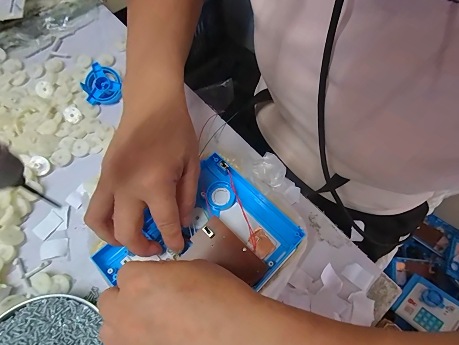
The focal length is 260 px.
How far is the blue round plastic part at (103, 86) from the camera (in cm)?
35.1
